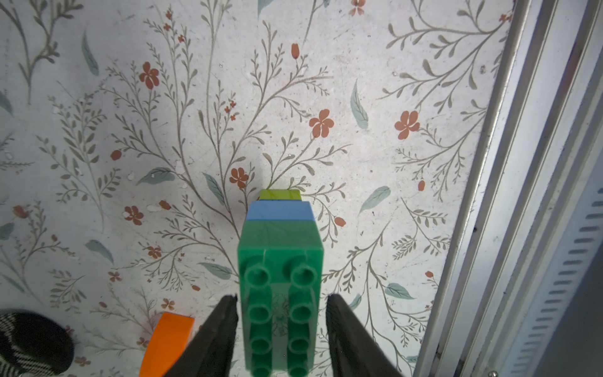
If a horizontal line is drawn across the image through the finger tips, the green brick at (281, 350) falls below it.
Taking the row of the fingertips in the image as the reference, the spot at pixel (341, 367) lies below it.
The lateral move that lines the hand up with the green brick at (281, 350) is 2 mm left.
